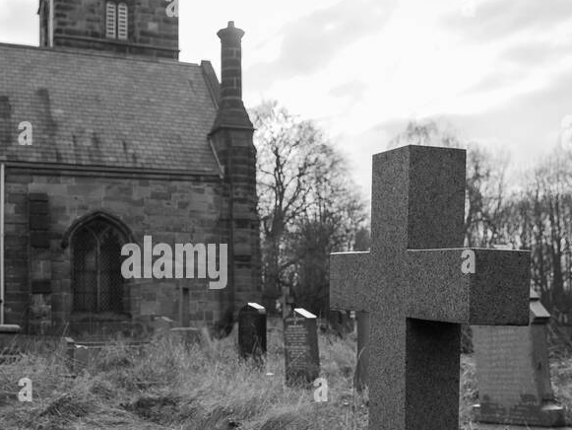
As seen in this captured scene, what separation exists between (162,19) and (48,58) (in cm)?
702

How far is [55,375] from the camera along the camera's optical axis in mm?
9258

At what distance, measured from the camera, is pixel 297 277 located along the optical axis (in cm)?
3342

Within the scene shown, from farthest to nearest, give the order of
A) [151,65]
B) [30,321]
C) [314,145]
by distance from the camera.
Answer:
[314,145]
[151,65]
[30,321]

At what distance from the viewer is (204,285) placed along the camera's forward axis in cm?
1759

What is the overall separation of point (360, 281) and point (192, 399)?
5898 millimetres

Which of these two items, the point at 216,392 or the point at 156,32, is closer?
the point at 216,392

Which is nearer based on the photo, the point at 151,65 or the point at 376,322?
the point at 376,322

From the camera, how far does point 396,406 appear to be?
2428 millimetres

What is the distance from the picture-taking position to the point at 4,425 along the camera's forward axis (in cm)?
650

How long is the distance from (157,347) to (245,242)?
622cm

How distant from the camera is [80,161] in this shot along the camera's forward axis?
16896 millimetres

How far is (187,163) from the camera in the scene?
18.1 metres

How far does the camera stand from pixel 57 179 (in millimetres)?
16516

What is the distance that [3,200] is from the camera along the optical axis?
51.8 ft

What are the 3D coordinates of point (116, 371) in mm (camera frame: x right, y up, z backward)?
(-2646, -2434, -9924)

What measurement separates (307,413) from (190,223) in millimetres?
11059

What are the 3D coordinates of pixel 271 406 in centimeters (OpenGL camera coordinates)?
(-17, -221, -752)

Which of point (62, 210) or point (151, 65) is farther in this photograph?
point (151, 65)

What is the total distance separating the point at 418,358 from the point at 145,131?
16.9 metres

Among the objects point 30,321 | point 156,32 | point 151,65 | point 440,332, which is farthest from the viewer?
point 156,32

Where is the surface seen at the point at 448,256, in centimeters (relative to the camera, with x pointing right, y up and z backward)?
(52, -15, -231)

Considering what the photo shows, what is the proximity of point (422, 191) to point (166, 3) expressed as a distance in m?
25.2
